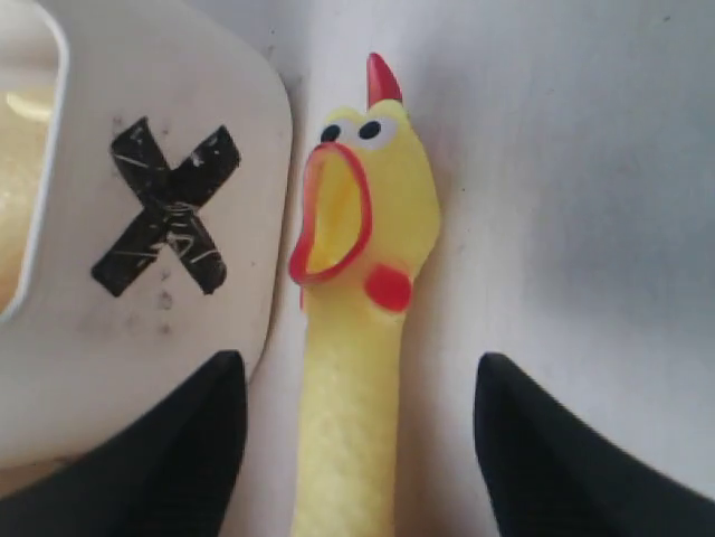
| distance from camera to the smaller chicken near (371,207) | 5.4 in |
| jaw alignment to the smaller chicken near (371,207) | Right 0.1 in / up 1.3 in |
